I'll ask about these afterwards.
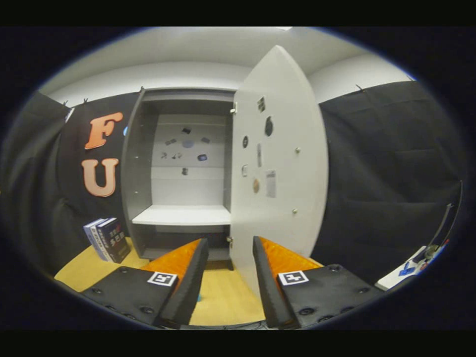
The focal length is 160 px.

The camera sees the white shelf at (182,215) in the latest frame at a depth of 0.61 m.
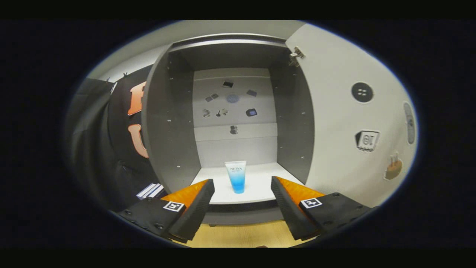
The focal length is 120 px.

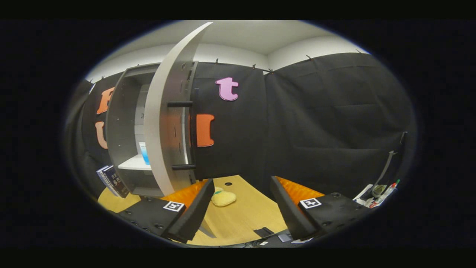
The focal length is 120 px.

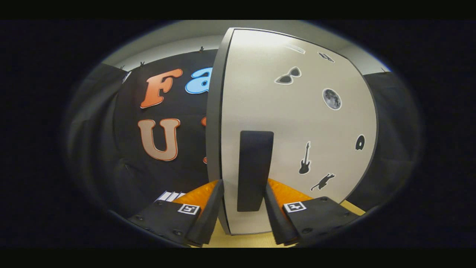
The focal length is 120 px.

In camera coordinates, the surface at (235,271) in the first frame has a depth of 0.59 m.
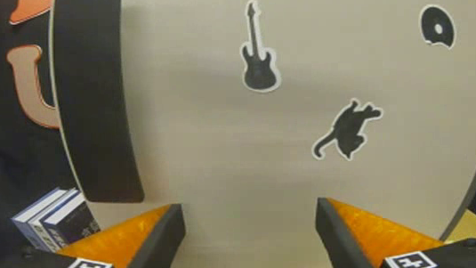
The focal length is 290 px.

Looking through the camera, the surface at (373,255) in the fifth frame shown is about 0.09 m away.
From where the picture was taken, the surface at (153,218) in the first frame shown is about 0.54 m away.
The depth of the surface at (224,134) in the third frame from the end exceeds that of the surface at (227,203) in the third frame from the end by 0.43 m.
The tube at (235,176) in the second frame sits 0.30 m from the camera.
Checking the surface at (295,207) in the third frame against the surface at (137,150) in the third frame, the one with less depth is the surface at (295,207) in the third frame.
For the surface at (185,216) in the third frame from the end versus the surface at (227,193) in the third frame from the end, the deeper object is the surface at (227,193) in the third frame from the end.
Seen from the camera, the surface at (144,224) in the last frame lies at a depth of 0.13 m.
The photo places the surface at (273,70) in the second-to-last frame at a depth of 0.12 m.
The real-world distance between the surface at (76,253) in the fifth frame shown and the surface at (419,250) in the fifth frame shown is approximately 0.13 m.
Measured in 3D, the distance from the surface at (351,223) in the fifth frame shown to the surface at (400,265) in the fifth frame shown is 0.05 m.
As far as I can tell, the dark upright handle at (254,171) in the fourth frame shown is 0.12 m from the camera.
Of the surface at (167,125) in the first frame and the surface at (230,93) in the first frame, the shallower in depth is the surface at (230,93) in the first frame.
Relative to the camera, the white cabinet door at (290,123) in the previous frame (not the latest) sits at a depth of 0.13 m.
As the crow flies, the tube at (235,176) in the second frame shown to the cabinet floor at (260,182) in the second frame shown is 0.13 m.
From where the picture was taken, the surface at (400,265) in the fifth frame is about 0.07 m away.
